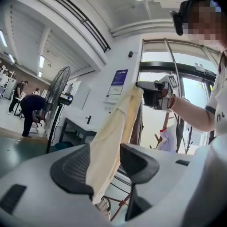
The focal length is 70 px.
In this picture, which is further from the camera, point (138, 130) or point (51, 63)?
point (51, 63)

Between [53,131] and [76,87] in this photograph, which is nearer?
[53,131]

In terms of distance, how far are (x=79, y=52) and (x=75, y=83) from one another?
84.9 cm

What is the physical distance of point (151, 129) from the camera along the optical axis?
1.149 meters

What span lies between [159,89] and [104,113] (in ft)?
3.682

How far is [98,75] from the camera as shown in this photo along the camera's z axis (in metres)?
1.773

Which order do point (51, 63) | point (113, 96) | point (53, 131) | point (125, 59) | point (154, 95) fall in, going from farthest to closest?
point (51, 63) → point (125, 59) → point (113, 96) → point (53, 131) → point (154, 95)

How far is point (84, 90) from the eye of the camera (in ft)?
5.203

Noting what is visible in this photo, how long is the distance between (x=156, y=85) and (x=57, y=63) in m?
3.691

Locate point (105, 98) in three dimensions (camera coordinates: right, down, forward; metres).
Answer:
(-0.170, -0.324, 1.376)

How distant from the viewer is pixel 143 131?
1203 millimetres

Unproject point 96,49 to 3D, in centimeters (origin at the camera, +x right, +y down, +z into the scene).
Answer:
(-41.7, -173.7, 135.2)

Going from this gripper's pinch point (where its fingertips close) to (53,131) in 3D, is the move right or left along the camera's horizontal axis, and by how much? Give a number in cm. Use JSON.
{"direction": "left", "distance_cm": 74.3}

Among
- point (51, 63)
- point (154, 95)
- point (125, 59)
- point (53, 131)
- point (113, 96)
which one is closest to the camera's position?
point (154, 95)

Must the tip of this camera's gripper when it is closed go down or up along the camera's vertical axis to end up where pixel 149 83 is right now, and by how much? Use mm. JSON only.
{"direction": "up", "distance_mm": 159}

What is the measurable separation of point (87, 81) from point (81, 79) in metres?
0.514

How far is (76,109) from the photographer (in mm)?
1440

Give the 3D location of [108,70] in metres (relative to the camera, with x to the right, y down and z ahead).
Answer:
(-0.118, -1.167, 1.627)

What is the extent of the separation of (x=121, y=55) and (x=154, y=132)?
7.095 feet

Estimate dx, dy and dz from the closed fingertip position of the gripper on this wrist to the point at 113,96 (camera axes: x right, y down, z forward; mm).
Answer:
(12, -386, 1179)

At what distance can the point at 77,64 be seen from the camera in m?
1.993

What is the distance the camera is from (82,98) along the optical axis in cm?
160.5

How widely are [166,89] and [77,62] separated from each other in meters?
2.879

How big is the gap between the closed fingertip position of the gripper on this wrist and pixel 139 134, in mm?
671

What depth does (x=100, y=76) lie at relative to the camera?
1703 millimetres

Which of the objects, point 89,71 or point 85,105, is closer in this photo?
point 85,105

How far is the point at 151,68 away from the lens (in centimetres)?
139.4
